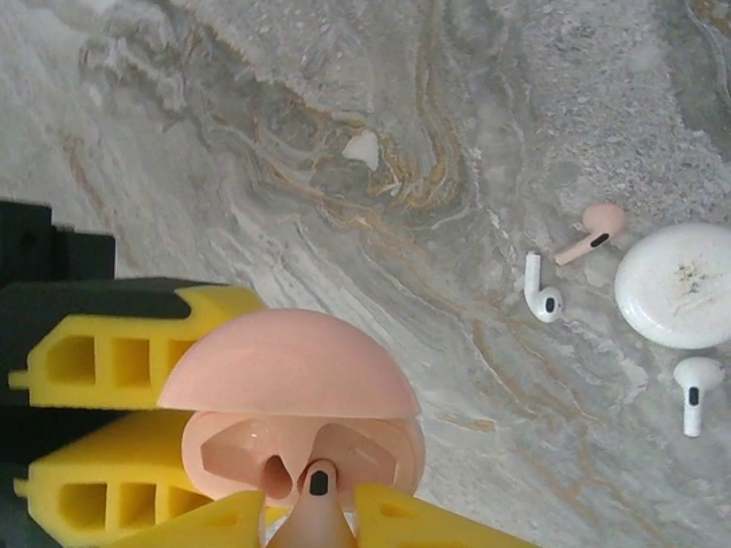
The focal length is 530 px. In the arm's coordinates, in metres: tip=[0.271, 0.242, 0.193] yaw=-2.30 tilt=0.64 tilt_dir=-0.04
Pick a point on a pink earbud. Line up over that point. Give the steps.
Pink earbud: at (308, 543)
Where the gripper would land: (308, 513)
Gap right in the image ≈ 0.006 m
Gap up in the image ≈ 0.002 m
Image right, in the arm's axes = (cos(yaw), sin(yaw)) = (cos(-2.30), sin(-2.30)) = (-0.666, -0.746)
Image up, in the arm's axes = (-sin(yaw), cos(yaw)) = (0.746, -0.666)
Move = gap right × image right + gap up × image up = 0.006 × (-0.666, -0.746) + 0.002 × (0.746, -0.666) = (-0.003, -0.006) m
Goal = tip + move = (0.271, 0.242) + (-0.003, -0.006) = (0.268, 0.236) m
Length of the move = √((-0.003)² + (-0.006)²) = 0.007 m
Lined up before the move (within 0.02 m)? 0.007 < 0.02, so yes
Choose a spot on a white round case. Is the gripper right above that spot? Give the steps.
White round case: at (681, 285)
Where the gripper would land: (308, 513)
Gap right in the image ≈ 0.086 m
Gap up in the image ≈ 0.048 m
Image right, in the arm's axes = (cos(yaw), sin(yaw)) = (cos(-2.30), sin(-2.30)) = (-0.666, -0.746)
Image up, in the arm's axes = (-sin(yaw), cos(yaw)) = (0.746, -0.666)
Move = gap right × image right + gap up × image up = 0.086 × (-0.666, -0.746) + 0.048 × (0.746, -0.666) = (-0.021, -0.096) m
Goal = tip + move = (0.271, 0.242) + (-0.021, -0.096) = (0.250, 0.146) m
Length of the move = √((-0.021)² + (-0.096)²) = 0.098 m
Lined up (within 0.02 m)? 0.098 ≥ 0.02, so no
